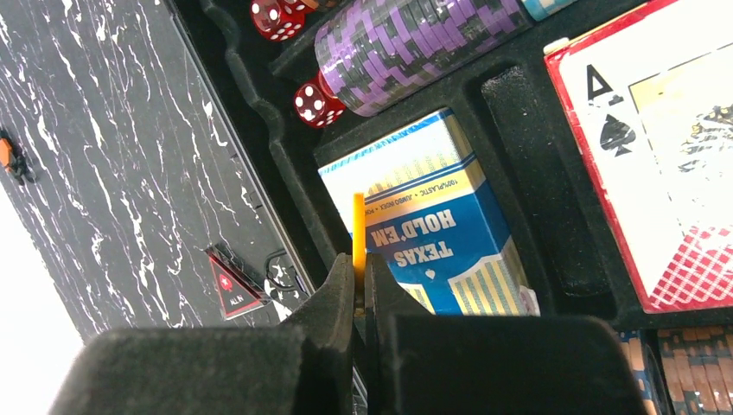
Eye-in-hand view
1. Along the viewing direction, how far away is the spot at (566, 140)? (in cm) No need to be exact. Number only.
13
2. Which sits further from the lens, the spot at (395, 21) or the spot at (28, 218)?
spot at (28, 218)
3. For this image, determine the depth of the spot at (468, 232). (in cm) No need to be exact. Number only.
14
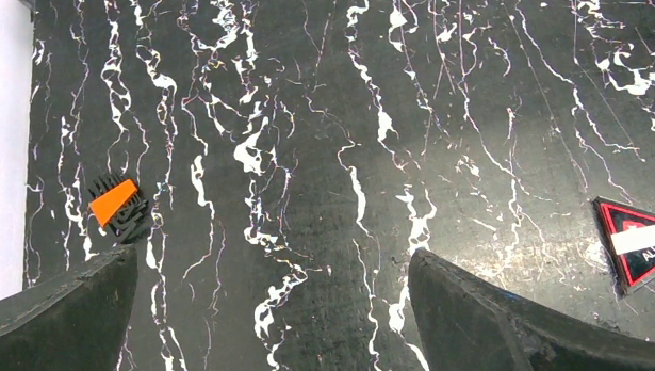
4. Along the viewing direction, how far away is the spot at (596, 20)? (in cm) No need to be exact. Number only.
40
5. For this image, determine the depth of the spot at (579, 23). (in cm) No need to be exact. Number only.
41
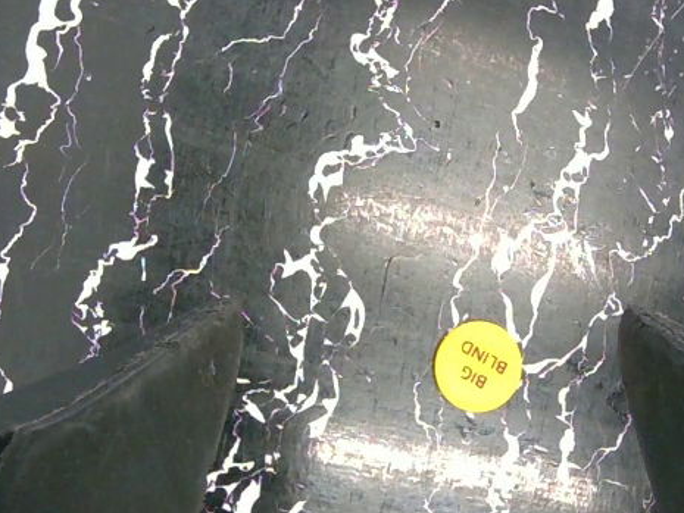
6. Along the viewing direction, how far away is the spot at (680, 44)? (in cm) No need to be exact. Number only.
36
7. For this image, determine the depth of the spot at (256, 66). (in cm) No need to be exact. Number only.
34
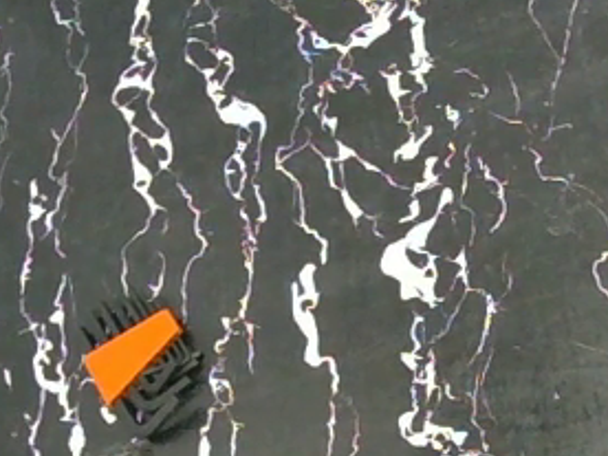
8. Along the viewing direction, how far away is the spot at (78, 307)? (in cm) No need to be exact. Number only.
51
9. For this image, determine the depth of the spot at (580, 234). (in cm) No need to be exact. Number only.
41
